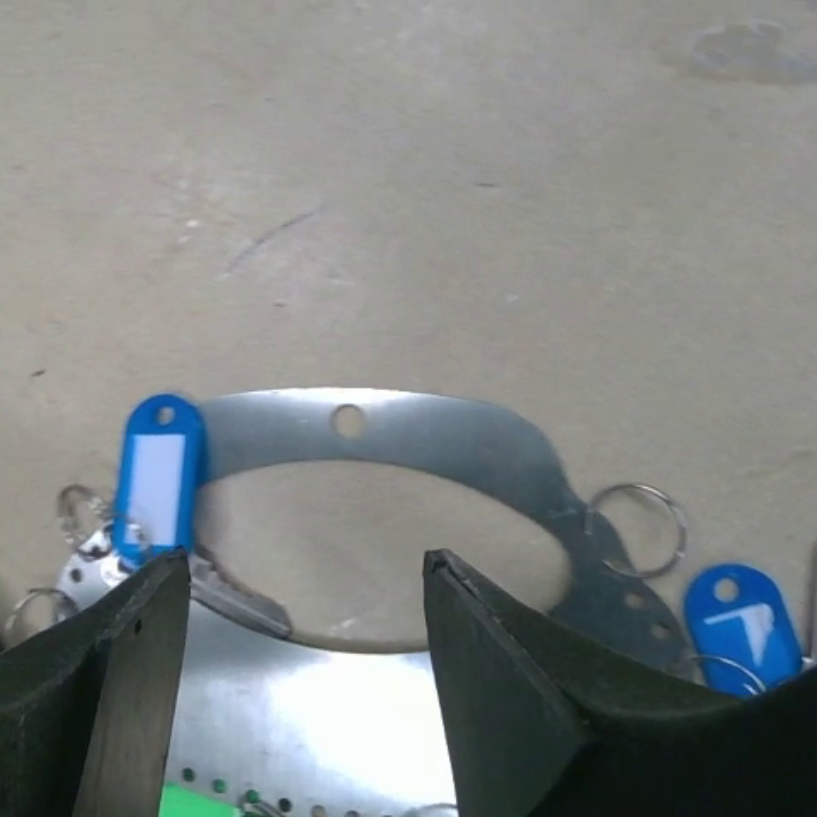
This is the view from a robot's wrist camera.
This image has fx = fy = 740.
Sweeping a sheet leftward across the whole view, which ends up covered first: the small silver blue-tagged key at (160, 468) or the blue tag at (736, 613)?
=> The blue tag.
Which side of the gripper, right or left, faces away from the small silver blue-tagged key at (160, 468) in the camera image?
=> Right.
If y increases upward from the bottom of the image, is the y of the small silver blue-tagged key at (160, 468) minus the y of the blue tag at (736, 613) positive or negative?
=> Positive.
